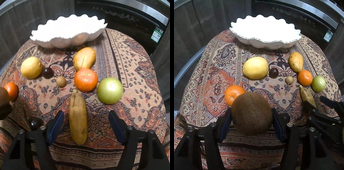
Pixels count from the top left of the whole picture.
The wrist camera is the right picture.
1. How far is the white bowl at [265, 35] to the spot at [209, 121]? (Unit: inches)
roughly 14.9 inches
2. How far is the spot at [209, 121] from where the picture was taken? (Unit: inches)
roughly 5.9 inches
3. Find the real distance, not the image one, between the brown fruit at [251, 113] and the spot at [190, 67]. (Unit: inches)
roughly 18.3 inches
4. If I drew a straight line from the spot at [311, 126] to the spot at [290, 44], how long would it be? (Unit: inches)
roughly 9.1 inches
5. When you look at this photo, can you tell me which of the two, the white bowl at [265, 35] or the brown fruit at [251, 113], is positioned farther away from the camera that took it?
the white bowl
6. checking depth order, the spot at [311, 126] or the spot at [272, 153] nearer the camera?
the spot at [311, 126]
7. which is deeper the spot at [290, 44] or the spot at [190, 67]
the spot at [190, 67]
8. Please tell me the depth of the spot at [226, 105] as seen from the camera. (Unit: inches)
roughly 6.8 inches
